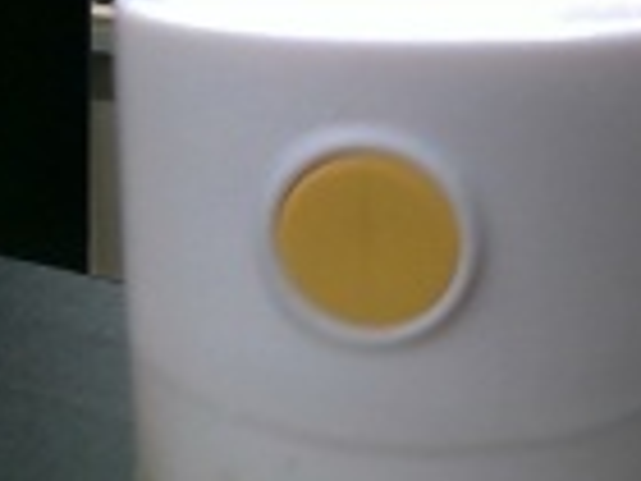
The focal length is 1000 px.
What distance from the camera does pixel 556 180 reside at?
84 millimetres

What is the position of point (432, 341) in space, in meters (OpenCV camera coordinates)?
(0.010, 0.009, 0.087)

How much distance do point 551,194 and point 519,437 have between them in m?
0.022

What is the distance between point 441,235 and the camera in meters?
0.084

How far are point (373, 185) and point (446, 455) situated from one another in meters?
0.026

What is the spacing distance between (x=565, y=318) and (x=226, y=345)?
0.101ft

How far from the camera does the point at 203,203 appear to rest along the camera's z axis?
9.1 cm

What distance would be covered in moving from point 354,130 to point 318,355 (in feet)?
0.068

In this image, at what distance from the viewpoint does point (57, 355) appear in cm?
31.6

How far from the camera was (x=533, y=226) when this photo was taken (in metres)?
0.085

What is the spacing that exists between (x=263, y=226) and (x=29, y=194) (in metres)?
1.594

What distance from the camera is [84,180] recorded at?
5.490 feet

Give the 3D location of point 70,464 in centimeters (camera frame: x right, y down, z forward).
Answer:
(-6.4, 5.7, 26.1)

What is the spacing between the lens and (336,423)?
0.298ft

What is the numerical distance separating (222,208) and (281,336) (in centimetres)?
1.3

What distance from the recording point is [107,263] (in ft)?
6.204

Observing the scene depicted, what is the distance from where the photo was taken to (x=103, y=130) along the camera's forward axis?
1850 millimetres

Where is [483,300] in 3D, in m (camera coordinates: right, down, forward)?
(0.014, 0.005, 0.086)
